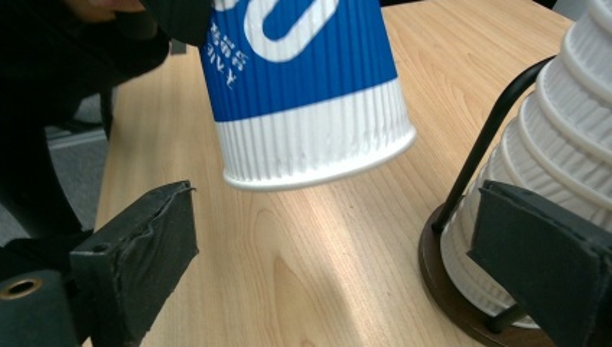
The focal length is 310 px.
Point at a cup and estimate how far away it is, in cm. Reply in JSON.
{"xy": [308, 93], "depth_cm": 9.0}
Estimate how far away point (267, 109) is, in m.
0.093
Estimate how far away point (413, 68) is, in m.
0.365
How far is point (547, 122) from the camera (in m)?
0.109
